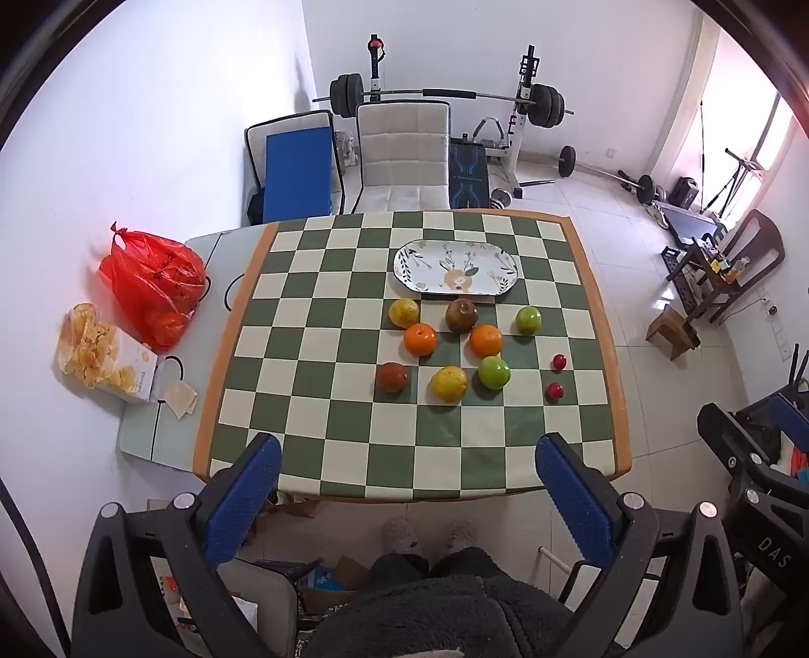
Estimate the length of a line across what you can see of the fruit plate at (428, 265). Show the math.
Actual span ~ 28.3 cm
Opposite edges: (393, 265), (517, 270)
Apparent span = sqrt((517 - 393)**2 + (270 - 265)**2) = 124 px
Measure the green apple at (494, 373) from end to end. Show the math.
Actual span ~ 5.9 cm
Opposite edges: (481, 360), (504, 383)
Apparent span = sqrt((504 - 481)**2 + (383 - 360)**2) = 33 px
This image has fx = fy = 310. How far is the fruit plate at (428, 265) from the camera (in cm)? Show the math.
Depth = focal length * actual span / apparent span = 310 * 28.3 / 124 = 70.8 cm
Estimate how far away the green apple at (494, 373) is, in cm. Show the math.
Depth = focal length * actual span / apparent span = 310 * 5.9 / 33 = 55.4 cm
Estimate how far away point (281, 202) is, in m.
1.137
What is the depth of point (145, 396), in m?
0.537
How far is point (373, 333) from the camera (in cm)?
62.4
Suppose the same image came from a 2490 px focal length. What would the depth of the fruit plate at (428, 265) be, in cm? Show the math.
Depth = focal length * actual span / apparent span = 2490 * 28.3 / 124 = 568.3 cm
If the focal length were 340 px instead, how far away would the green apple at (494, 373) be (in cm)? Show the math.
Depth = focal length * actual span / apparent span = 340 * 5.9 / 33 = 60.8 cm
